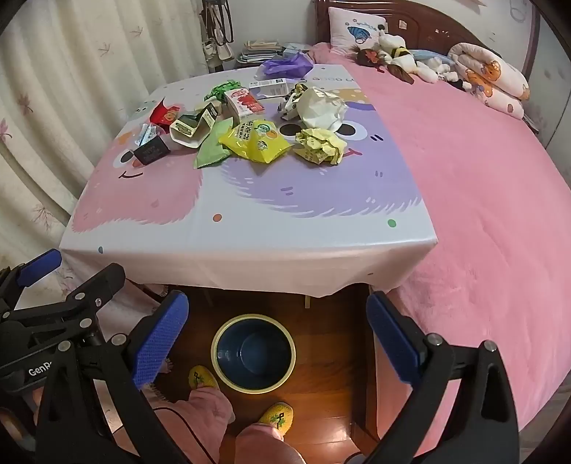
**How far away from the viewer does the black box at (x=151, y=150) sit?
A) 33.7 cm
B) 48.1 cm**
A)

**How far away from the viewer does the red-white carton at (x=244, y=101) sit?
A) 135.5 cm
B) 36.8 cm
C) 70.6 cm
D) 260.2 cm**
B)

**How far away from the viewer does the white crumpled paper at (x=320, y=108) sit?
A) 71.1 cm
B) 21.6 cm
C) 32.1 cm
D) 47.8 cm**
C)

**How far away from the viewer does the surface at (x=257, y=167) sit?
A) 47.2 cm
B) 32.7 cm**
B)

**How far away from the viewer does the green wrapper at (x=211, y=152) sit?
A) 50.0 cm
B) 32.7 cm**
B)

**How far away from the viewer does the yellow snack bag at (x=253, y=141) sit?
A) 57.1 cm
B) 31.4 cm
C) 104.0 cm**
B)

